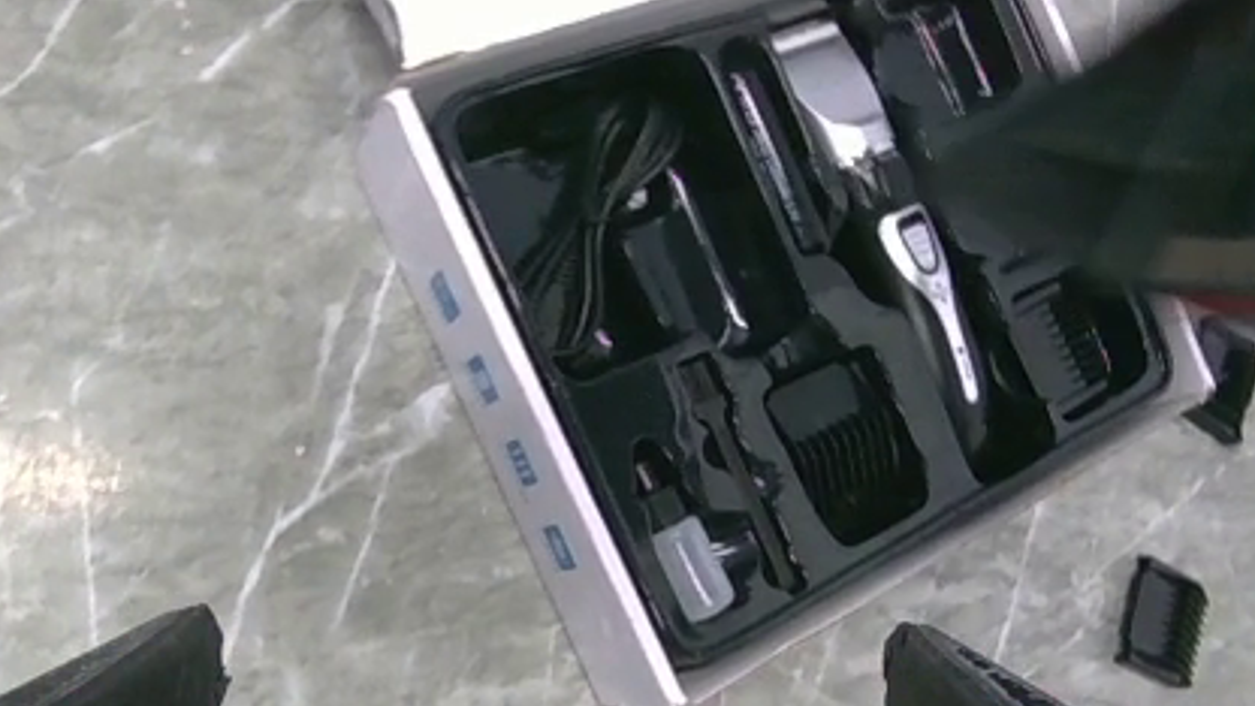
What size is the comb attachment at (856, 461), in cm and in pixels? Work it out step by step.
Real span ~ 6.0 cm
Edge pixels: (814, 370), (887, 526)
Apparent span = sqrt((887 - 814)**2 + (526 - 370)**2) = 172 px
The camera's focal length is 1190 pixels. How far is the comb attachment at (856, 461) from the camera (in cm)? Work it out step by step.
Distance = focal length * real span / apparent span = 1190 * 6.0 / 172 = 41.5 cm
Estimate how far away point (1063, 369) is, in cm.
45.5
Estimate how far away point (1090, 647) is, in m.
0.506
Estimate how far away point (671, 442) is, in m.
0.380
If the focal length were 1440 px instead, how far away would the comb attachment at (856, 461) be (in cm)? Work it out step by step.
Distance = focal length * real span / apparent span = 1440 * 6.0 / 172 = 50.2 cm
